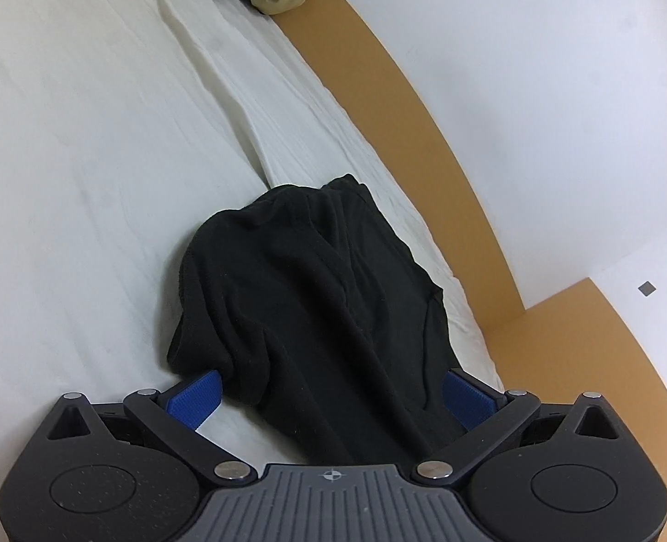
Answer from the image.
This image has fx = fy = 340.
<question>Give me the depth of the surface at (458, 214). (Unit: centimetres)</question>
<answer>Around 113.8 cm.</answer>
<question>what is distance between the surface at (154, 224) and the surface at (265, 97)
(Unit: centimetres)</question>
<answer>I'd say 36.2 cm.</answer>
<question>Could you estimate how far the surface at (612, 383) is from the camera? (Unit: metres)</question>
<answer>0.825 m from the camera.</answer>
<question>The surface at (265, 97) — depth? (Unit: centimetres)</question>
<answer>Estimated at 45.5 cm.</answer>
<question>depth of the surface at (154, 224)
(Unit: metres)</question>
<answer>It's roughly 0.175 m from the lens.</answer>
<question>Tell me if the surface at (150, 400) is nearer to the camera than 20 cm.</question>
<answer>yes</answer>
